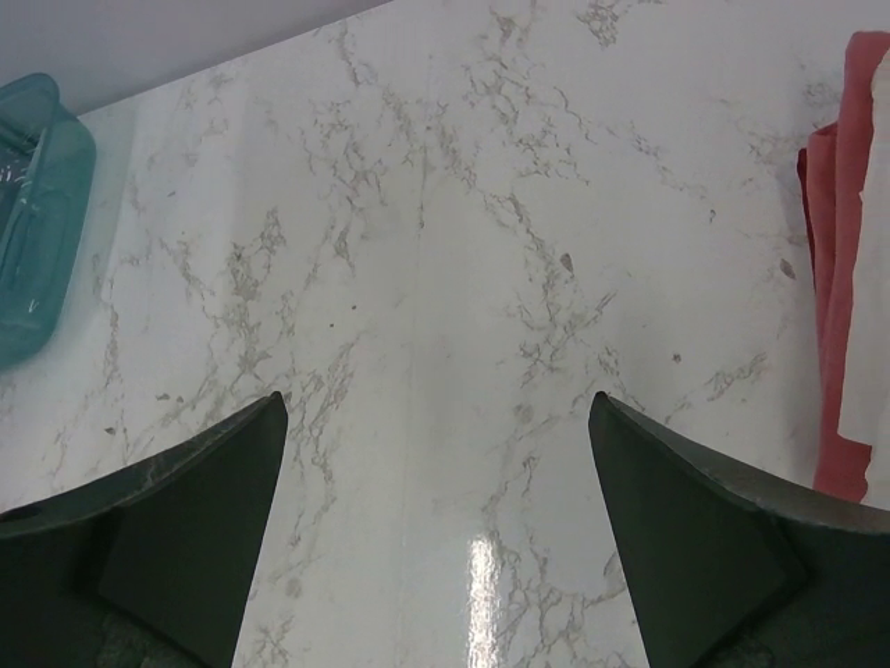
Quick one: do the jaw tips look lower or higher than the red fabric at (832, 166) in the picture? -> Lower.
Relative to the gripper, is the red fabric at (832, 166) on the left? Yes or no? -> No.
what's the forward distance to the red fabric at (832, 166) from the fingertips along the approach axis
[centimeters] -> 15.6 cm.
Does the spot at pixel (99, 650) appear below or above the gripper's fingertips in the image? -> Below.
